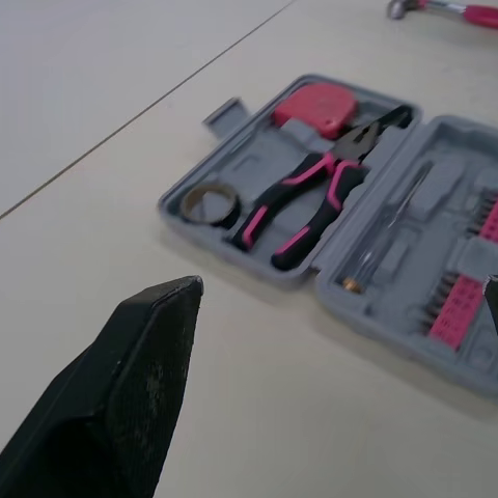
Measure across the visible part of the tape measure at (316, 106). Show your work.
Real size ≈ 6.1 cm
Edges: (285, 98), (354, 117)
Size in the image = √((354 − 285)² + (117 − 98)²) = 72 px
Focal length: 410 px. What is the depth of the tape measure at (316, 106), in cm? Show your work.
Depth = focal length × real size ÷ size in the image = 410 × 6.1 ÷ 72 = 34.7 cm
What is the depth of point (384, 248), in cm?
25.3
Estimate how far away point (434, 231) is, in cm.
26.2
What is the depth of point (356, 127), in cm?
32.9
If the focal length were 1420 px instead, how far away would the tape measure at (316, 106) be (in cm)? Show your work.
Depth = focal length × real size ÷ size in the image = 1420 × 6.1 ÷ 72 = 120.3 cm
